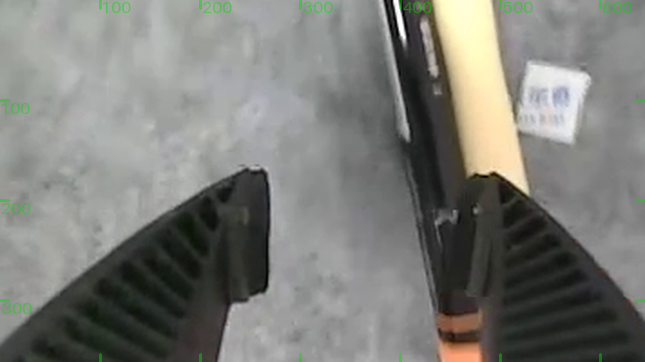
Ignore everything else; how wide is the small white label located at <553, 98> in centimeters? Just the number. 1.3
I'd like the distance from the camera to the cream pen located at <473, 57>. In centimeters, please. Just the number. 14.7
